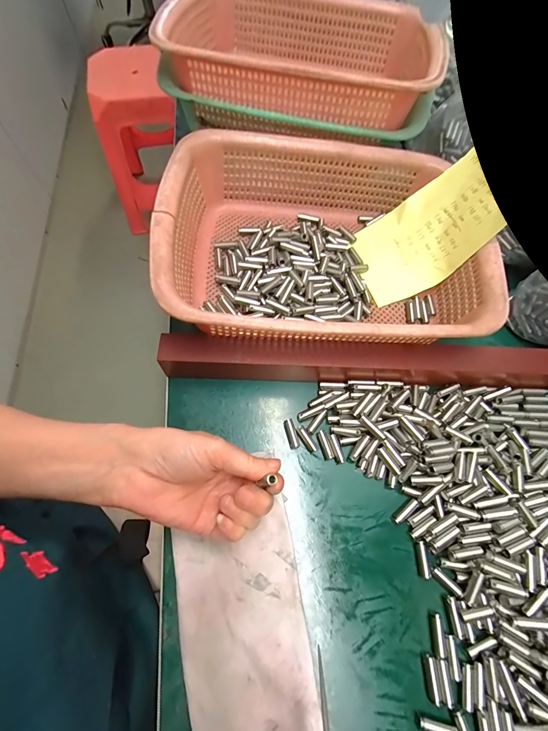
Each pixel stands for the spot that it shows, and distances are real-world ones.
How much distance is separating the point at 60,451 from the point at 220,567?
13.9 centimetres

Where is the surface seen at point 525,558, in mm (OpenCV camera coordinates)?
(185, 142, 243)

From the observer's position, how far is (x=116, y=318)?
155.6 centimetres

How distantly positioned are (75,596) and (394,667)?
21.5 cm

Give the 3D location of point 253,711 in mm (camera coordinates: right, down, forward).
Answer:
(-13, 222, 211)

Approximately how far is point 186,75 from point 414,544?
0.49 metres

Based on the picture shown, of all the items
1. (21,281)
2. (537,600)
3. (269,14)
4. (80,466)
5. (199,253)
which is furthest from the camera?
(21,281)

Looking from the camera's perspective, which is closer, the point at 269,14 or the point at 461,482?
the point at 461,482

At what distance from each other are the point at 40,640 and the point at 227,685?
0.13 meters

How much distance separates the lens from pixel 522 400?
308 millimetres

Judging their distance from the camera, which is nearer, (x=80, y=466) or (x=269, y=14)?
(x=80, y=466)

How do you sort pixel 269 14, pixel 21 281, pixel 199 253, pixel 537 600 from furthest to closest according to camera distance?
pixel 21 281 > pixel 269 14 > pixel 199 253 > pixel 537 600

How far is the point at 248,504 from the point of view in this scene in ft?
0.70

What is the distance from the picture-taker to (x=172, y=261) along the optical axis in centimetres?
26.5

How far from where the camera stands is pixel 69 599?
0.592ft

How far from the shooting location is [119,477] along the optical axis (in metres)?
0.21

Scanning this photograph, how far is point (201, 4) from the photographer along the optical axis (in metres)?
0.39

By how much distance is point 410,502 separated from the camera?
0.27 meters

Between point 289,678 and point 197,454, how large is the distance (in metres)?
0.16

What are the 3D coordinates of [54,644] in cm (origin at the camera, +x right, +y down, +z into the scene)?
(-10.4, 13.3, 15.7)

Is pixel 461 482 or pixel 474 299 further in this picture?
pixel 474 299

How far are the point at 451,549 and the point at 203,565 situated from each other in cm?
18.7

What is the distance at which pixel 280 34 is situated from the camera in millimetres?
439
